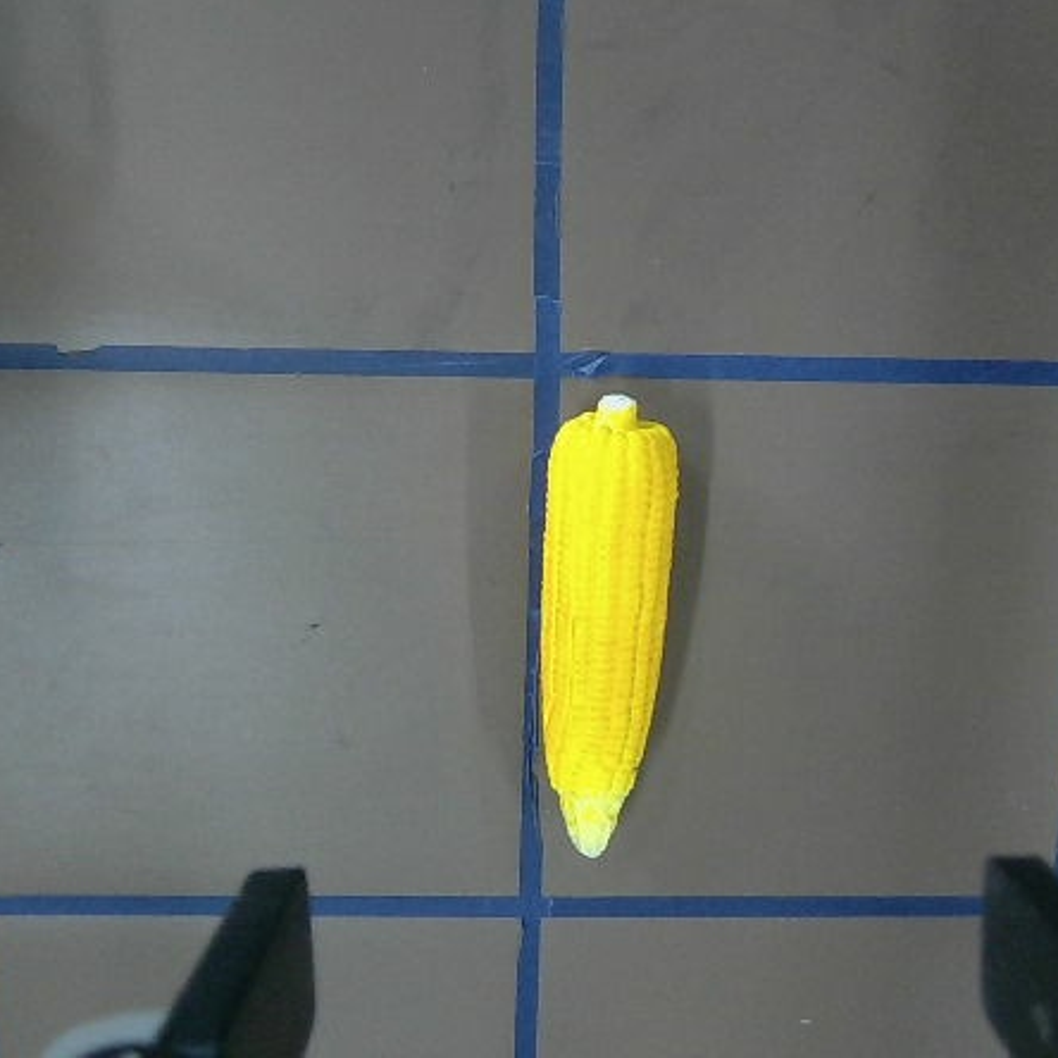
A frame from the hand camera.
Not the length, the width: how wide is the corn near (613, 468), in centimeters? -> Approximately 4.6 centimeters.
